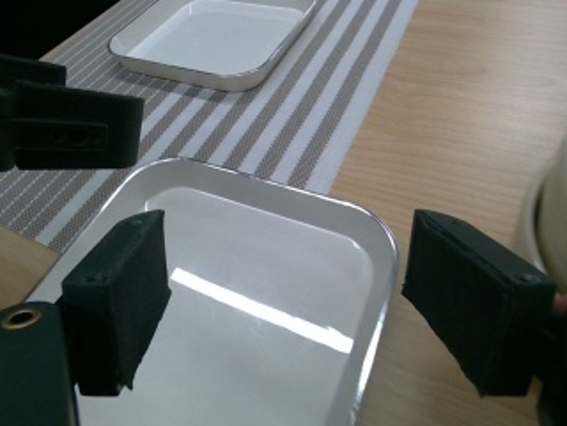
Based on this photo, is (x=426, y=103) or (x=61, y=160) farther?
(x=426, y=103)

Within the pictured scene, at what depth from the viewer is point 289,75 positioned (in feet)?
0.999

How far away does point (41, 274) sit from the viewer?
20.5cm

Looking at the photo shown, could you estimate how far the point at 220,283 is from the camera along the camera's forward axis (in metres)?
0.192

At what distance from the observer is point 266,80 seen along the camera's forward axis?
0.992ft

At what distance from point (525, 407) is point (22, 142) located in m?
0.196

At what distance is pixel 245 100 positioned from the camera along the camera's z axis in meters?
0.289

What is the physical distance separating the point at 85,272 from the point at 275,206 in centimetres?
14.6

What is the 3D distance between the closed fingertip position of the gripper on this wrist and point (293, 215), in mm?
95

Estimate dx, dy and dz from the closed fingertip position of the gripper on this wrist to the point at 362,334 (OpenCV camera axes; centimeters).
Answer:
(3.2, 4.5, 5.3)

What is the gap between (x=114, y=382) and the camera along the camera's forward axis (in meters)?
0.069

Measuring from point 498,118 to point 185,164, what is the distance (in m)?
0.205

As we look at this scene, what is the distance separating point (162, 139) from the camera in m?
0.267

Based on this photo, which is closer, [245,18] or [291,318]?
[291,318]

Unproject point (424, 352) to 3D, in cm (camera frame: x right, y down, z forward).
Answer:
(6.1, 6.1, 17.2)

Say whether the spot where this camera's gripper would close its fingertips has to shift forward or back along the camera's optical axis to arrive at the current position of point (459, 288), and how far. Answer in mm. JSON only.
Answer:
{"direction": "back", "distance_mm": 32}

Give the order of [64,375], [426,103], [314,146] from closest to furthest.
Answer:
[64,375], [314,146], [426,103]

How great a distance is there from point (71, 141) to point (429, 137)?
0.704 feet

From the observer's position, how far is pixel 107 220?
20.1 centimetres

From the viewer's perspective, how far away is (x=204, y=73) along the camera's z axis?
0.287m

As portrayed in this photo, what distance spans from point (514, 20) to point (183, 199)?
0.314m

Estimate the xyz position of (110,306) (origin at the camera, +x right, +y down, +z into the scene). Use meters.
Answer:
(-0.030, 0.016, 0.066)

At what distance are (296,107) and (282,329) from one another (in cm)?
16.6

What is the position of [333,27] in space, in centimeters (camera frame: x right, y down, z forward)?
(4.4, -16.5, 34.5)

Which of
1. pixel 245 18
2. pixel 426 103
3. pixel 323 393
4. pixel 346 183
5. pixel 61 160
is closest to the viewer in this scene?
pixel 61 160

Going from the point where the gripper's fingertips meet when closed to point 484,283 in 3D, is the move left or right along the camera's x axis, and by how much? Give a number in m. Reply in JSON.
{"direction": "right", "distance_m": 0.037}

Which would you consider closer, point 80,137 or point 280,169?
point 80,137
